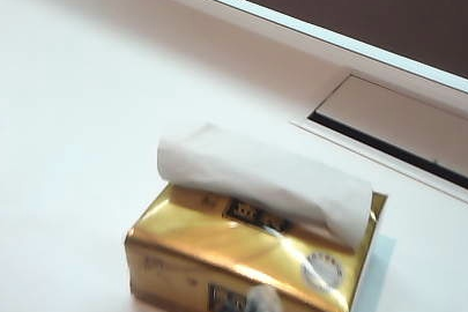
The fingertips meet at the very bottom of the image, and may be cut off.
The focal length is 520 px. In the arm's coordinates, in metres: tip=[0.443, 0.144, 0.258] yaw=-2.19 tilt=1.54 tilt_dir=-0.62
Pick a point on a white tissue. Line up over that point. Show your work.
White tissue: at (202, 156)
Spot straight below the gripper: below the picture
Gap right in the picture ≈ -0.038 m
Gap up in the picture ≈ 0.183 m
Picture right, in the arm's axes = (cos(yaw), sin(yaw)) = (cos(-2.19), sin(-2.19)) = (-0.580, -0.814)
Picture up, in the arm's axes = (-sin(yaw), cos(yaw)) = (0.814, -0.580)
Move = gap right × picture right + gap up × picture up = -0.038 × (-0.580, -0.814) + 0.183 × (0.814, -0.580) = (0.171, -0.075) m
Goal = tip + move = (0.443, 0.144) + (0.171, -0.075) = (0.614, 0.069) m
Distance to move = √(0.171² + (-0.075)²) = 0.187 m
Already lined up (within 0.02 m)? 0.187 ≥ 0.02, so no
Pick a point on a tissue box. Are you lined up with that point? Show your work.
Tissue box: at (200, 246)
Spot straight below the gripper: below the picture
Gap right in the picture ≈ -0.033 m
Gap up in the picture ≈ 0.143 m
Picture right, in the arm's axes = (cos(yaw), sin(yaw)) = (cos(-2.19), sin(-2.19)) = (-0.580, -0.814)
Picture up, in the arm's axes = (-sin(yaw), cos(yaw)) = (0.814, -0.580)
Move = gap right × picture right + gap up × picture up = -0.033 × (-0.580, -0.814) + 0.143 × (0.814, -0.580) = (0.136, -0.056) m
Goal = tip + move = (0.443, 0.144) + (0.136, -0.056) = (0.579, 0.088) m
Distance to move = √(0.136² + (-0.056)²) = 0.147 m
Lined up (within 0.02 m)? 0.147 ≥ 0.02, so no
